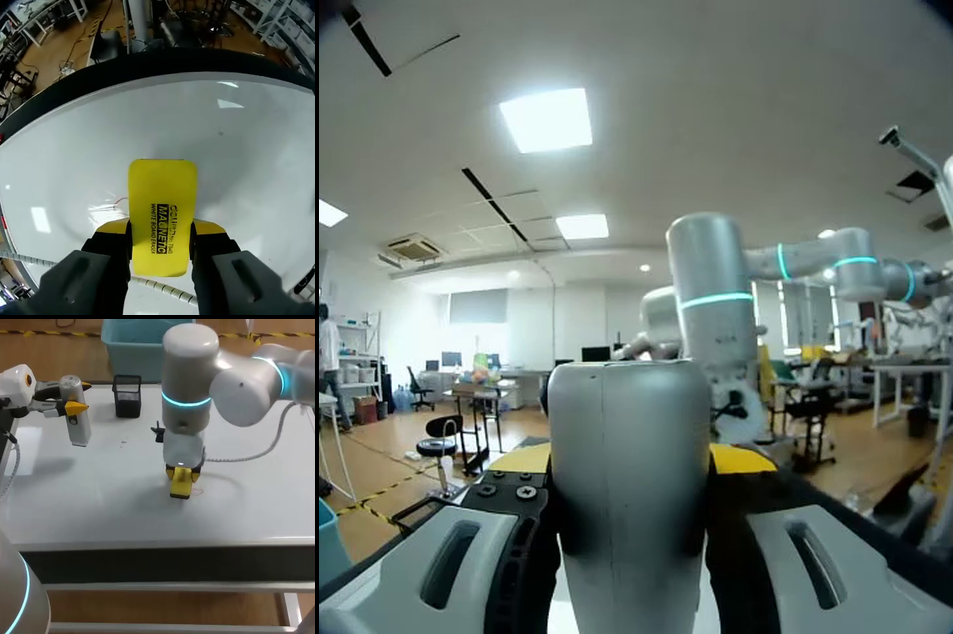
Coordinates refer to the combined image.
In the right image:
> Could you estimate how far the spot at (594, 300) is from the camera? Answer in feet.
16.5 feet.
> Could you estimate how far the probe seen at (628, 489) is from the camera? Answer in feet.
0.2 feet.
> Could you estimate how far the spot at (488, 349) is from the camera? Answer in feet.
15.5 feet.
